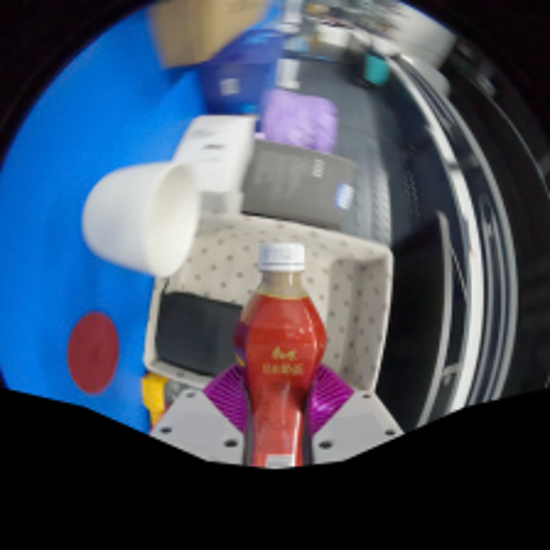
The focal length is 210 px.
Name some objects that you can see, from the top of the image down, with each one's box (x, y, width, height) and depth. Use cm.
1. purple package: [263, 88, 76, 67], 36.2 cm
2. white box: [172, 115, 83, 99], 25.1 cm
3. dark gray box: [243, 140, 115, 91], 35.5 cm
4. white cup: [81, 162, 118, 115], 10.2 cm
5. beige polka dot bin: [145, 214, 248, 176], 38.0 cm
6. black pouch: [155, 292, 88, 84], 27.1 cm
7. yellow black object: [142, 373, 25, 54], 23.9 cm

